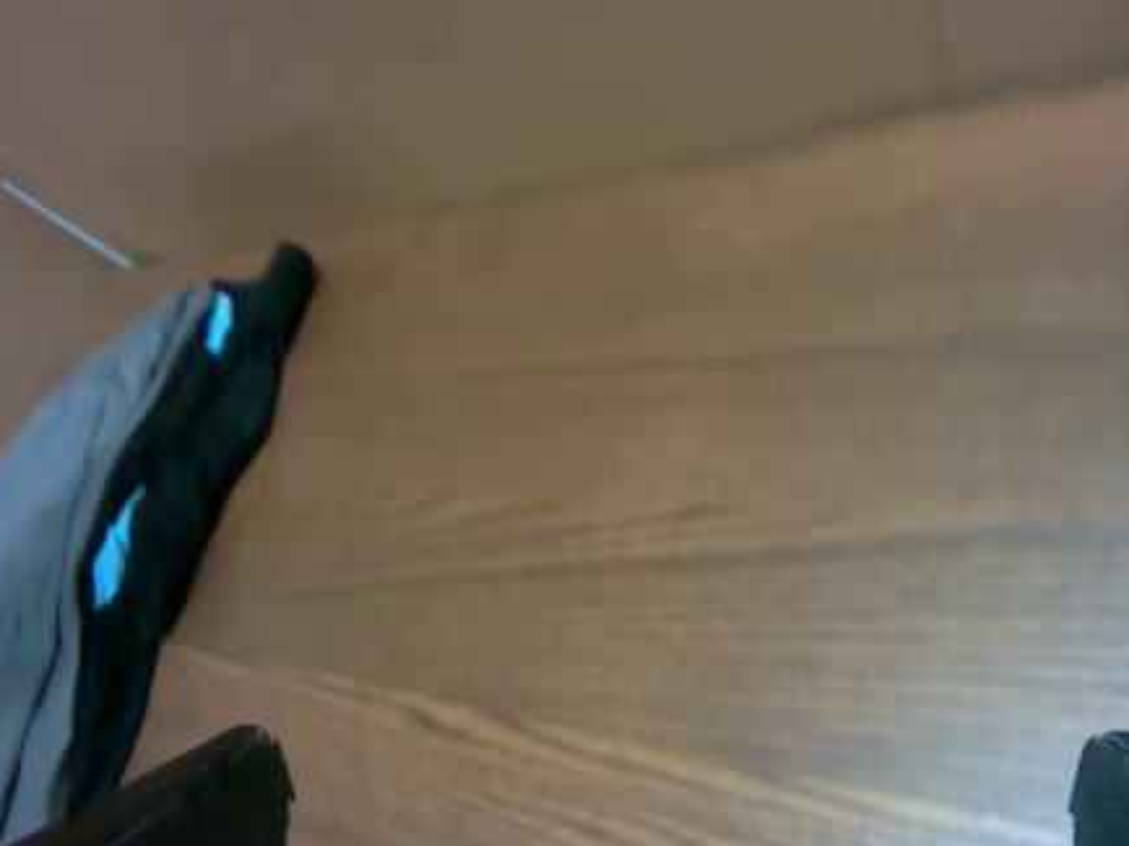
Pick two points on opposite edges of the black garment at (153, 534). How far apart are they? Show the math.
Actual span ≈ 37.2 cm
Edges: (72, 726), (270, 261)
Span in the image = sqrt((270 - 72)^2 + (726 - 261)^2) = 505 px
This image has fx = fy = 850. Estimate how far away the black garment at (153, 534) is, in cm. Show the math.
Distance = focal length * actual span / span in the image = 850 * 37.2 / 505 = 62.6 cm
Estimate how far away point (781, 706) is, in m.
0.362
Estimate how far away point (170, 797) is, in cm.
7.4
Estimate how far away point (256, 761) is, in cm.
8.9
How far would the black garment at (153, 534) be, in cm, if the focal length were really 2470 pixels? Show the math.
Distance = focal length * actual span / span in the image = 2470 * 37.2 / 505 = 181.9 cm
